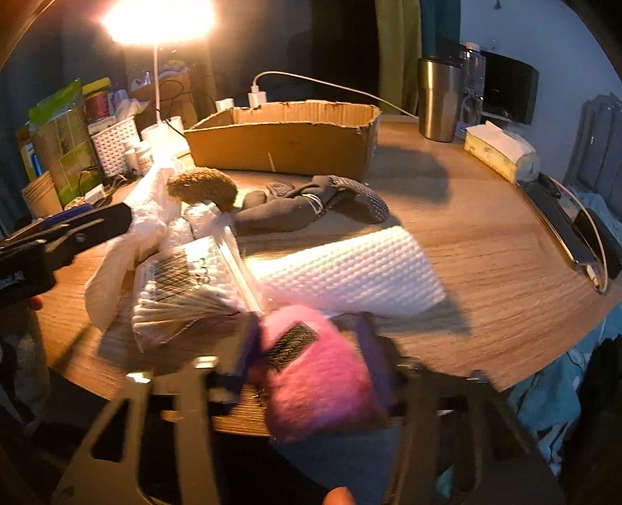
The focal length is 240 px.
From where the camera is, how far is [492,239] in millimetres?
179

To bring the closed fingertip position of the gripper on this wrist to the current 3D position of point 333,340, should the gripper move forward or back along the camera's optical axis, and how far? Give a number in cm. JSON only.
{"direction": "back", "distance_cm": 2.8}

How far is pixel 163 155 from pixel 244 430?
1.563 feet

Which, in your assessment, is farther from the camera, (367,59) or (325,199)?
(367,59)

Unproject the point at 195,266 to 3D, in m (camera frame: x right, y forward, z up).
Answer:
(-0.072, 0.142, -0.008)

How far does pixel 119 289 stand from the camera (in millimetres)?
152

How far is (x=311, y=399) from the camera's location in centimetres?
8.0

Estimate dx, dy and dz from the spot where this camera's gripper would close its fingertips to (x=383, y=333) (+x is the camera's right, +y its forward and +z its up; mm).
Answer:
(45, 5, -12)

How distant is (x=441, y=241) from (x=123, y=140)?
54.3 cm

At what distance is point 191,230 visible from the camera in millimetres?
175

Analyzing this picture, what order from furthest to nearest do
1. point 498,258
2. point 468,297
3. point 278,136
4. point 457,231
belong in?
point 278,136 → point 457,231 → point 498,258 → point 468,297

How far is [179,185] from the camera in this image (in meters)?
0.178

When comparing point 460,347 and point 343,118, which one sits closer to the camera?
point 460,347

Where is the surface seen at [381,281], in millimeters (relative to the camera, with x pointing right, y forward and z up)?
(43, 135, -16)

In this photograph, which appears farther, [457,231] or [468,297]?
[457,231]

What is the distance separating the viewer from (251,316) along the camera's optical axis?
4.27 inches

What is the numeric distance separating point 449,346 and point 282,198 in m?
0.170

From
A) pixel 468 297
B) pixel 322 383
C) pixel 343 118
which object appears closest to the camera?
pixel 322 383

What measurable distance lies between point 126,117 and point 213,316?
466 mm

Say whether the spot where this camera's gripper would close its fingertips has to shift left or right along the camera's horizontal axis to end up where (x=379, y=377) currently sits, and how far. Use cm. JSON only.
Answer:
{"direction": "right", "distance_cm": 2.5}

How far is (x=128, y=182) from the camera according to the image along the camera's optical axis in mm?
341

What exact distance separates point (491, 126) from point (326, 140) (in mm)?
312

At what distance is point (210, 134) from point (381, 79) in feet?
2.737

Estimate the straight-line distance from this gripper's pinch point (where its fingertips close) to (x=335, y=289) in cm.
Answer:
2.4

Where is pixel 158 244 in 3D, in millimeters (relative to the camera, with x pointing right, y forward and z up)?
(-114, 158, 7)

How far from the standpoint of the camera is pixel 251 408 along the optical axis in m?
0.106

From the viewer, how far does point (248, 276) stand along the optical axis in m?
0.155
